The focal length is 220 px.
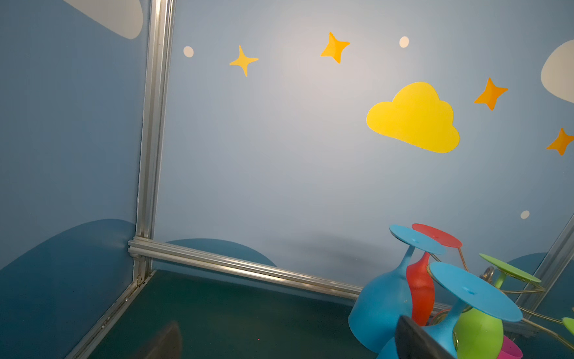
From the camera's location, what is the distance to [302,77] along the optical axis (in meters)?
0.514

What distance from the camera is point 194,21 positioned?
1.581 ft

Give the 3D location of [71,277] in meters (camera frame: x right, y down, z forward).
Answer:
(-0.379, 0.160, 0.372)

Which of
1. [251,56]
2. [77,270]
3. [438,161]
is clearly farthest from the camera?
[438,161]

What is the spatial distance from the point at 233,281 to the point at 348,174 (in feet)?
1.348

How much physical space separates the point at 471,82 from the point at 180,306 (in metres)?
0.827

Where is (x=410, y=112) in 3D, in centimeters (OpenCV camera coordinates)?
(29.8, -14.8, 54.4)

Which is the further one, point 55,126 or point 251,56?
point 251,56

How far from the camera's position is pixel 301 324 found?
0.520 metres

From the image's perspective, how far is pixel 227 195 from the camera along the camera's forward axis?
56.8 cm

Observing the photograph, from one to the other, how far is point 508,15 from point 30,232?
0.946 meters

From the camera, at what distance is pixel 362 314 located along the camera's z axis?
0.317 m

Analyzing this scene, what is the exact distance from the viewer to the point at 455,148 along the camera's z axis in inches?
22.43

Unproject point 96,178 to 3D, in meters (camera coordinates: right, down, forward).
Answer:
(-0.349, 0.000, 0.404)

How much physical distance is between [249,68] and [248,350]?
56.1cm

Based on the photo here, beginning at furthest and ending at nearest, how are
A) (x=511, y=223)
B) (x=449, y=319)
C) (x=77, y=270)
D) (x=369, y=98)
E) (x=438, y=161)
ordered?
(x=511, y=223) > (x=438, y=161) > (x=369, y=98) > (x=77, y=270) > (x=449, y=319)

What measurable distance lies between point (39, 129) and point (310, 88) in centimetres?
46.1

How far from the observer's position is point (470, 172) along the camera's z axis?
1.924 feet

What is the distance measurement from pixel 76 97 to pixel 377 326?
0.548m

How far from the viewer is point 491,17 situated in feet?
1.660

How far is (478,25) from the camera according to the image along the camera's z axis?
1.668 ft

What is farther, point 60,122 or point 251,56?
point 251,56
